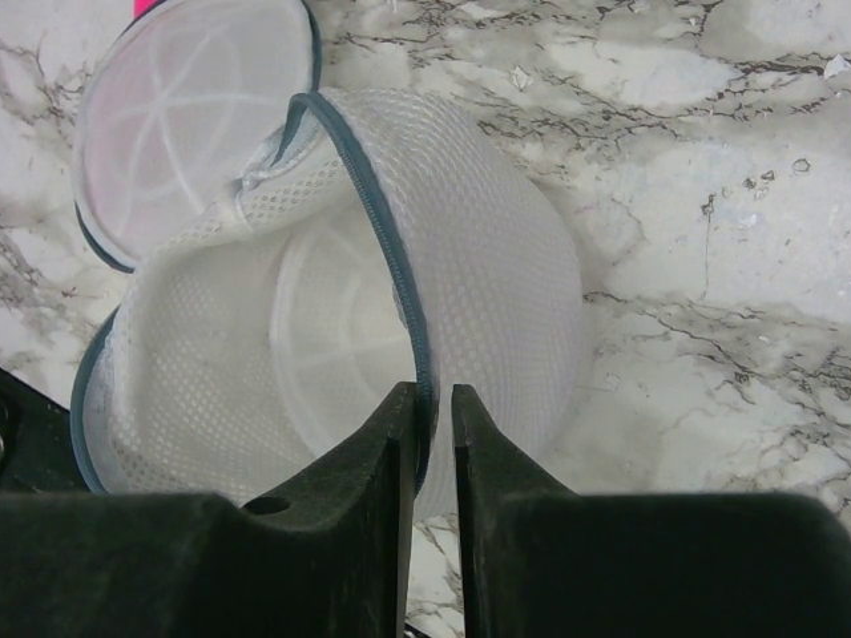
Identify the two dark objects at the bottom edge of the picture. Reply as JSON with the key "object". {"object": "gripper fingers"}
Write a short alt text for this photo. Gripper at an open white mesh bag
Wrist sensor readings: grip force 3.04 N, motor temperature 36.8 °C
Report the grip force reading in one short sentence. The grip force is 3.04 N.
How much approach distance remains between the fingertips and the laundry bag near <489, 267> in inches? Projected onto the approach axis, the distance from the fingertips to the laundry bag near <489, 267> comes to 1.5 inches.
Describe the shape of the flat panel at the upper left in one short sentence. It is round, like a disc.
